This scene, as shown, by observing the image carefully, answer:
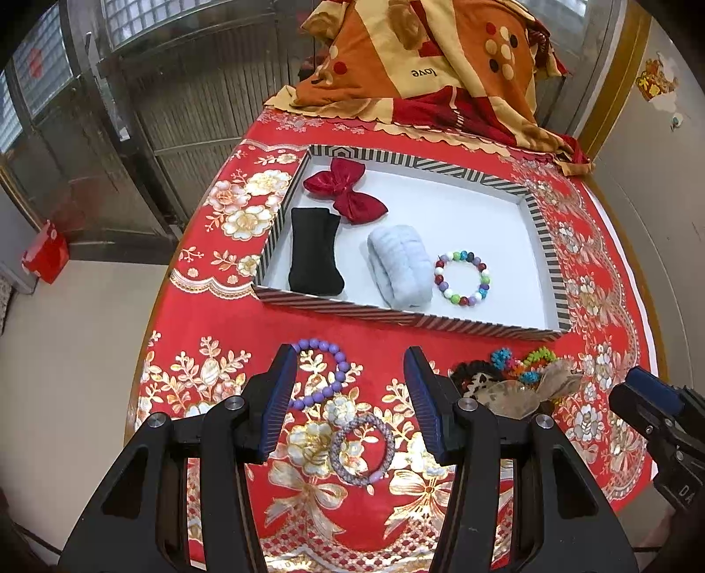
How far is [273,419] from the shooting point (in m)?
0.08

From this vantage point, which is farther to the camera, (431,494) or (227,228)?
(227,228)

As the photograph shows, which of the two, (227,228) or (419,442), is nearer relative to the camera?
(419,442)

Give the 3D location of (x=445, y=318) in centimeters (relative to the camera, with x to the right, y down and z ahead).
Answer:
(8.2, 2.6, 22.0)

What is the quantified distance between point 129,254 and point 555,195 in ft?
6.18

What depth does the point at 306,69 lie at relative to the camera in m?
0.57

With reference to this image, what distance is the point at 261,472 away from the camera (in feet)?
0.61

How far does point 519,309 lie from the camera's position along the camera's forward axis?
265mm

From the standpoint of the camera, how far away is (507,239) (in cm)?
31.2

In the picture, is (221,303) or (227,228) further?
(227,228)

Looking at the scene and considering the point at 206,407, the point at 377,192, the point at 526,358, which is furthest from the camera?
the point at 377,192

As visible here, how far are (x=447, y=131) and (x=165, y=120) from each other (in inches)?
37.20

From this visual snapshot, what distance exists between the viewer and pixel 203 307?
0.832ft

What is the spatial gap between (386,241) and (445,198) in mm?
153

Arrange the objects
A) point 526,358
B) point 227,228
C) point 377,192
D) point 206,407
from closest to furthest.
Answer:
point 206,407, point 526,358, point 227,228, point 377,192

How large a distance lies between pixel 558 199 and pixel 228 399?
567mm

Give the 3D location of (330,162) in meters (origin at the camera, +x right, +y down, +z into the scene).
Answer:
(-0.026, -0.178, 0.356)

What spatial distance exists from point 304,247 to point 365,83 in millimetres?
423

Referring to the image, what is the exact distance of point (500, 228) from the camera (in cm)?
32.2

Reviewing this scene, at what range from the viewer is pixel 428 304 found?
26.4 cm

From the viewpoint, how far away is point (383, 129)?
425 millimetres

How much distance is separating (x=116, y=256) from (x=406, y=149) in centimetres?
172.1

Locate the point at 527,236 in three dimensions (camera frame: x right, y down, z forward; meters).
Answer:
(0.251, -0.073, 0.319)
